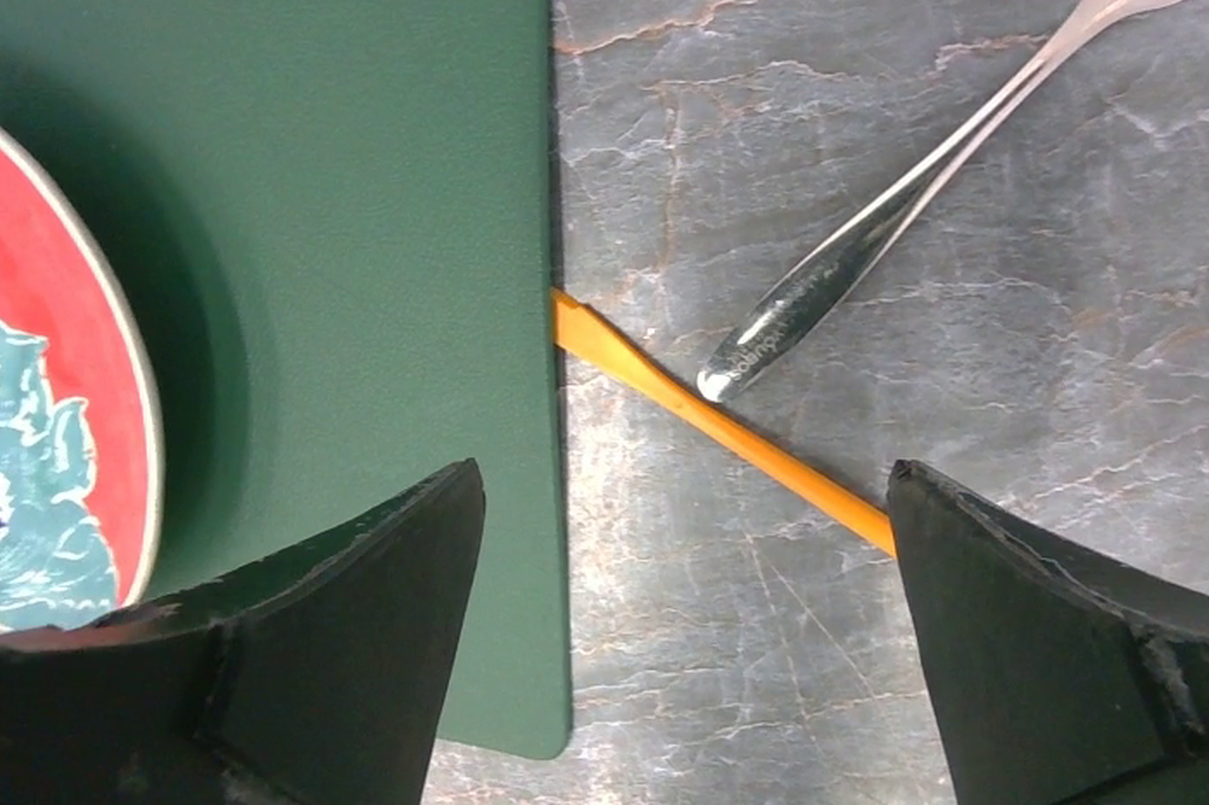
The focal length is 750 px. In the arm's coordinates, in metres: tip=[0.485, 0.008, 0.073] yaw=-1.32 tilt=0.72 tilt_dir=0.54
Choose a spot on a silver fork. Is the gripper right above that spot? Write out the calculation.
Silver fork: at (774, 330)
Going straight down, the gripper lands at: (742, 408)
Offset right in the image: about 0.009 m
Offset up in the image: about 0.023 m
Image right, in the arm's axes = (cos(yaw), sin(yaw)) = (cos(-1.32), sin(-1.32)) = (0.248, -0.969)
Image up, in the arm's axes = (-sin(yaw), cos(yaw)) = (0.969, 0.248)
Move = offset right * image right + offset up * image up = 0.009 * (0.248, -0.969) + 0.023 * (0.969, 0.248) = (0.025, -0.003) m
Goal = tip + move = (0.485, 0.008) + (0.025, -0.003) = (0.510, 0.005) m
Length of the move = sqrt(0.025^2 + (-0.003)^2) = 0.025 m
Lined up (within 0.02 m)? 0.025 >= 0.02, so no
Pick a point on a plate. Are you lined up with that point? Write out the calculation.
Plate: at (63, 424)
Going straight down, the gripper lands at: (742, 408)
Offset right in the image: about -0.240 m
Offset up in the image: about -0.016 m
Image right, in the arm's axes = (cos(yaw), sin(yaw)) = (cos(-1.32), sin(-1.32)) = (0.248, -0.969)
Image up, in the arm's axes = (-sin(yaw), cos(yaw)) = (0.969, 0.248)
Move = offset right * image right + offset up * image up = -0.240 * (0.248, -0.969) + (-0.016) * (0.969, 0.248) = (-0.075, 0.229) m
Goal = tip + move = (0.485, 0.008) + (-0.075, 0.229) = (0.410, 0.237) m
Length of the move = sqrt((-0.075)^2 + 0.229^2) = 0.241 m
Lined up (within 0.02 m)? 0.241 >= 0.02, so no
